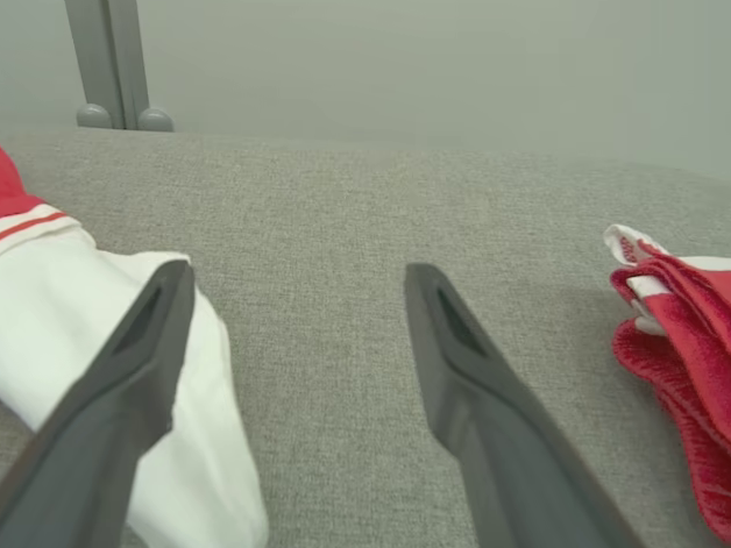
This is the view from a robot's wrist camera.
**Question:** Which one is farther, camera-wise: pixel x=59, y=200 or pixel x=567, y=395?
**Answer:** pixel x=59, y=200

**Question:** How far is pixel x=536, y=531 from where the picture was taken? I need it in meters. Leave out the unit.
**Answer:** 0.07

**Question:** What's the 3D distance pixel x=277, y=350 to pixel x=567, y=395? I need it in meters. Leave out the unit.
**Answer:** 0.11

